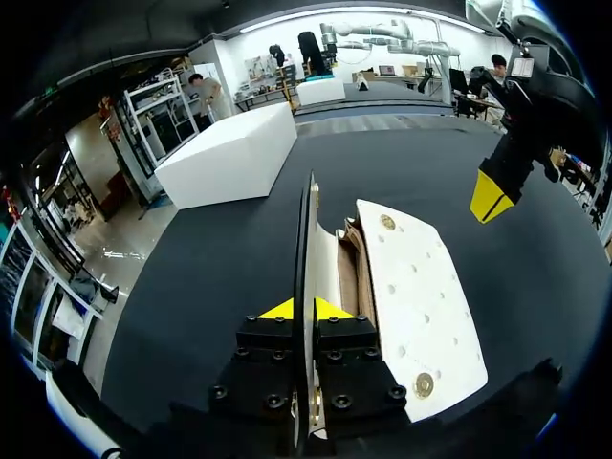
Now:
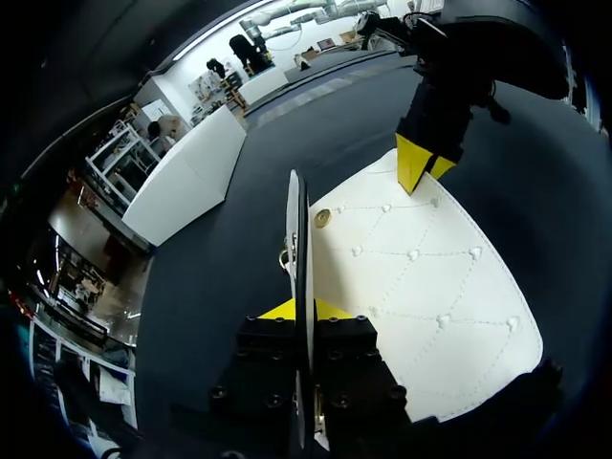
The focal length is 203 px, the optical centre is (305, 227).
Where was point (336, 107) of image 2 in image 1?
[390, 148]
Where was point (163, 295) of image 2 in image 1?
[176, 261]
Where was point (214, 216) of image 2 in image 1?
[253, 208]
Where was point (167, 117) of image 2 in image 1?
[210, 81]
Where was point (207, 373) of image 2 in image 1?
[217, 352]
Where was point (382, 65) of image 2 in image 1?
[438, 119]
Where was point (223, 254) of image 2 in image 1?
[259, 248]
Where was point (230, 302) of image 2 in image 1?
[261, 295]
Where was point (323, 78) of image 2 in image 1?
[380, 109]
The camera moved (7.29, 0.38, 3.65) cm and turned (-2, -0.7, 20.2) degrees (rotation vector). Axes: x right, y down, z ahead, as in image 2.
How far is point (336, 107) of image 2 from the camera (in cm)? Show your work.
Match in image 1: (390, 148)
Lens distortion: too large to triangulate
Depth by eye ≈ 46.6 cm
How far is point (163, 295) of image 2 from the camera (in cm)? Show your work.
Match in image 1: (176, 261)
Lens distortion: too large to triangulate
Depth by eye ≈ 33.2 cm
